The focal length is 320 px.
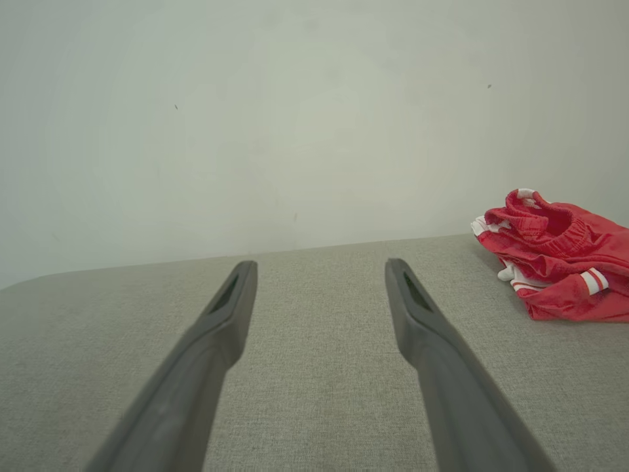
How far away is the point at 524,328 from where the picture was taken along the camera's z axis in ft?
0.87

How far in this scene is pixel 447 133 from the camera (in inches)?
23.03

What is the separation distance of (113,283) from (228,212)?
0.27m

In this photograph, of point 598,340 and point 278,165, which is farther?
point 278,165

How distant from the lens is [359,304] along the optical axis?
332mm

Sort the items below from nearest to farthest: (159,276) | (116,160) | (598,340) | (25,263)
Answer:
(598,340), (159,276), (116,160), (25,263)

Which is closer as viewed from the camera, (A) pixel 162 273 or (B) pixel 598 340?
(B) pixel 598 340

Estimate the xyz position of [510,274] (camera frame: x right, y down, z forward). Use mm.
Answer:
(204, 39, 316)

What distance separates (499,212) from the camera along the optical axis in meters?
0.35

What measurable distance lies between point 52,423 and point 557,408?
391 millimetres

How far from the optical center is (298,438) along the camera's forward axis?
210mm

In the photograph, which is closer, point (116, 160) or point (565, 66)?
point (565, 66)

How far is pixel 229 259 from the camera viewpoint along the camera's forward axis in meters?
0.52

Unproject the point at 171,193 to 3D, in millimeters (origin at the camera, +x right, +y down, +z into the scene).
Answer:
(-300, -90, 700)

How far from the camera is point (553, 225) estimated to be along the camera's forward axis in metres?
0.30

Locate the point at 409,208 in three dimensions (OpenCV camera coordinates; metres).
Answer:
(0.195, -0.056, 0.645)

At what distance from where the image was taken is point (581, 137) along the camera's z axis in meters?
0.55

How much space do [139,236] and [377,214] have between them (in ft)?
1.76

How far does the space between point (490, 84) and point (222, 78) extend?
474 mm

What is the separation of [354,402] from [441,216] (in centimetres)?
50.1

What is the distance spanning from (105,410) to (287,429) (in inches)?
6.33

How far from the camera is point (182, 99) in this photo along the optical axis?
632 mm

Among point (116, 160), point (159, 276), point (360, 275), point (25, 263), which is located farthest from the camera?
point (25, 263)
